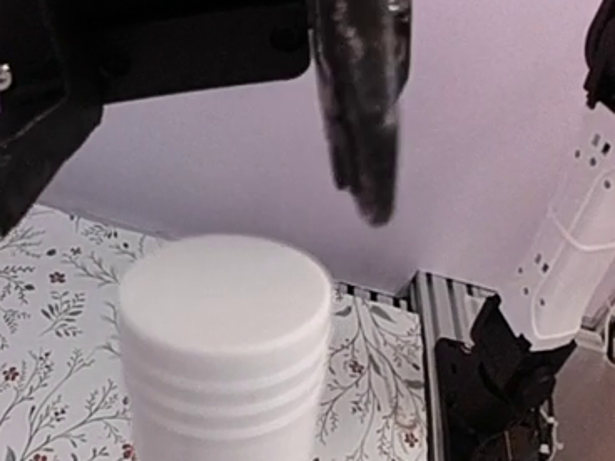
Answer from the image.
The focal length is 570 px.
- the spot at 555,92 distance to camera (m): 0.579
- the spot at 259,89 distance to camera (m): 0.577
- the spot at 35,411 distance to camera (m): 0.407
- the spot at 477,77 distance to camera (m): 0.572
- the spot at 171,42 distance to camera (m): 0.119
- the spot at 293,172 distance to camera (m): 0.634
